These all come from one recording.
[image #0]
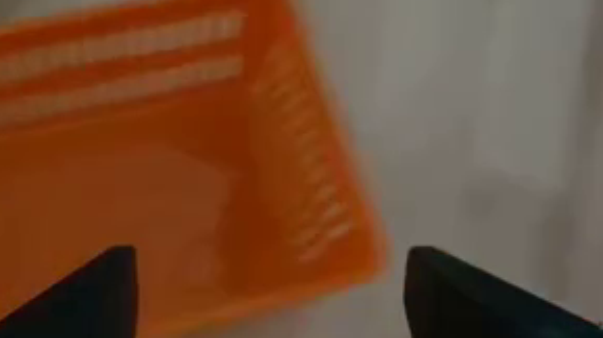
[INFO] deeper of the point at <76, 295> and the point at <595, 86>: the point at <595, 86>
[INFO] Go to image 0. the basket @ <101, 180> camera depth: 25.9 cm
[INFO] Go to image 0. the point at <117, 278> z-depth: 9.0 cm
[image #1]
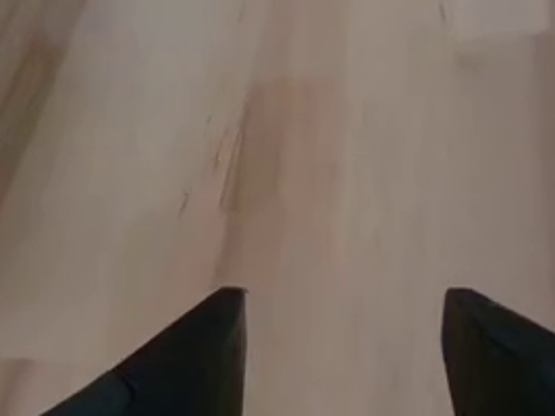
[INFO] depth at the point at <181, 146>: 31.2 cm
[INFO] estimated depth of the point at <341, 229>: 26.9 cm
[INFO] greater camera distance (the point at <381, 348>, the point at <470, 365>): the point at <381, 348>
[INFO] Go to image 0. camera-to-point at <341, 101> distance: 29.1 cm
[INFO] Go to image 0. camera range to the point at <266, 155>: 27.3 cm
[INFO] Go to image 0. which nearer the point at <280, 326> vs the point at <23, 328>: the point at <23, 328>
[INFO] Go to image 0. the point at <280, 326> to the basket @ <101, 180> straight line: 8.9 cm
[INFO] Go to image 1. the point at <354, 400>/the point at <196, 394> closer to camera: the point at <196, 394>
